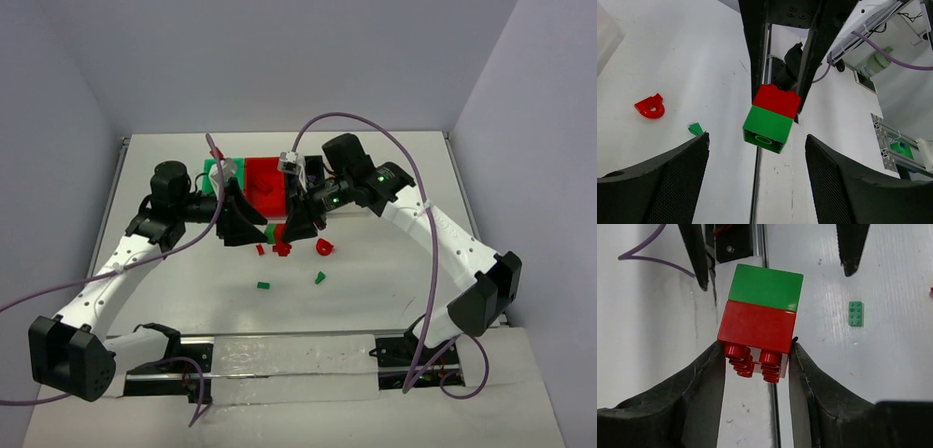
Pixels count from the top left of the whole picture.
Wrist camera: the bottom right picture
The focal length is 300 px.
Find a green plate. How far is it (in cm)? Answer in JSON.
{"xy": [856, 313], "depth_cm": 39.9}
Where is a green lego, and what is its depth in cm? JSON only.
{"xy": [765, 288], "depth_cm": 13.7}
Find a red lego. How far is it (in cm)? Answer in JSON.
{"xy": [757, 325], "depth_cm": 13.0}
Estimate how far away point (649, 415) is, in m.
0.059
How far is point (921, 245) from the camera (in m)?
0.379
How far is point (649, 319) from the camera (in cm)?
59.7
